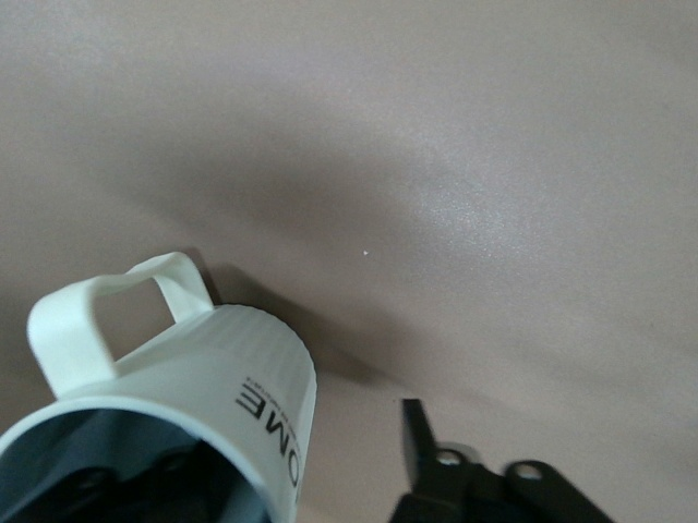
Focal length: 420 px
Say whether the cup @ <185, 414> is located less than 200 mm from the camera that shot this.
(A) No
(B) Yes
B
What's the length of the vector from the spot at pixel <587, 376> to the cup @ <185, 414>?
(A) 176 mm
(B) 65 mm
(C) 107 mm
A
Taking depth into account, what's the distance between the spot at pixel <680, 41> and the spot at pixel <482, 462>?
(A) 506 mm
(B) 199 mm
(C) 808 mm
(D) 317 mm
B
Where along the depth axis is the spot at pixel <502, 117>, counting from the camera?
(A) 300 mm
(B) 174 mm
B
Between the spot at pixel <97, 167> and the spot at pixel <502, 117>, how far is it?
(A) 71 mm
(B) 111 mm
(C) 174 mm
C
distance from camera to the spot at pixel <587, 376>?
(A) 315 mm
(B) 194 mm
B
Could you tell me how far apart the spot at pixel <64, 268> and the spot at pixel <201, 281> really are?
(A) 198 mm
(B) 95 mm
(C) 66 mm
(D) 137 mm
C
what depth is the spot at pixel <482, 462> at
(A) 136 mm
(B) 201 mm
(C) 93 mm
B
